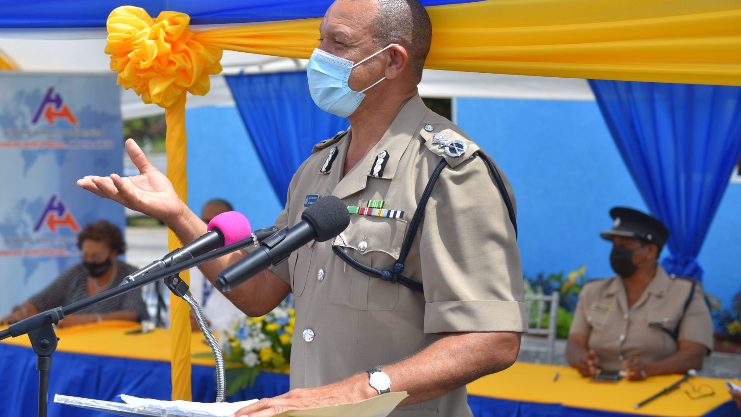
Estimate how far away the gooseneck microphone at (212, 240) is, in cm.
165.7
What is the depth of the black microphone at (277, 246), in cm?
153.0
